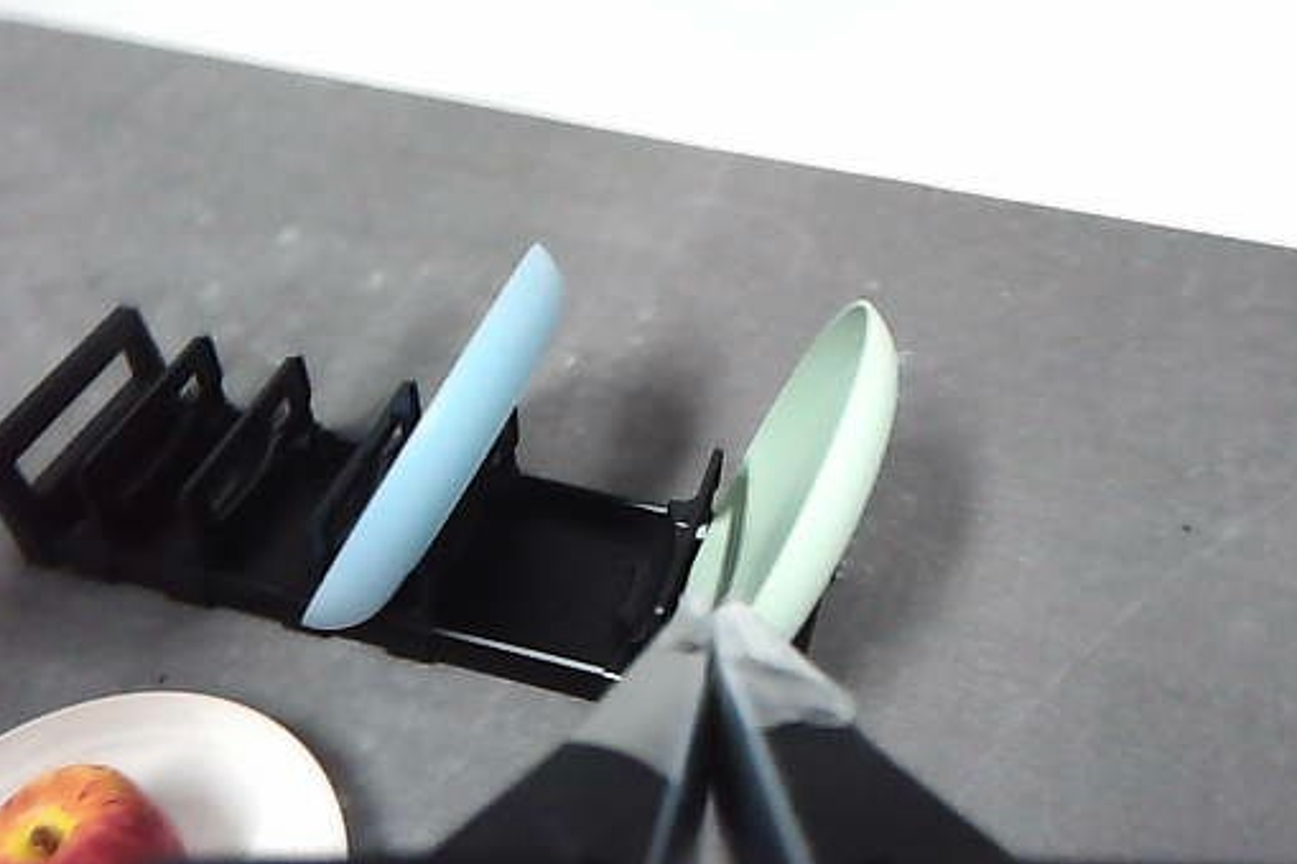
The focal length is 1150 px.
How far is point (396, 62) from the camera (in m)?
0.913
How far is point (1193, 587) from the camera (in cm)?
59.4
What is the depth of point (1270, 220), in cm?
80.8
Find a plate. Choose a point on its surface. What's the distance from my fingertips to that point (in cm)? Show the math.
Where the fingertips would meet: pixel (712, 635), depth ≈ 13.4 cm
Plate: pixel (457, 429), depth ≈ 43.4 cm
Ahead = object depth - fingertip depth = 43.4 - 13.4 = 30.0 cm
Right of the fingertips ≈ -9.7 cm
Down from the fingertips ≈ -2.0 cm
Straight-line distance = sqrt(ahead^2 + right^2 + down^2) = sqrt(30.0^2 + (-9.7)^2 + (-2.0)^2) = 31.6 cm
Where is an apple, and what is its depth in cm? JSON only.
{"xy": [77, 824], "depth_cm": 42.5}
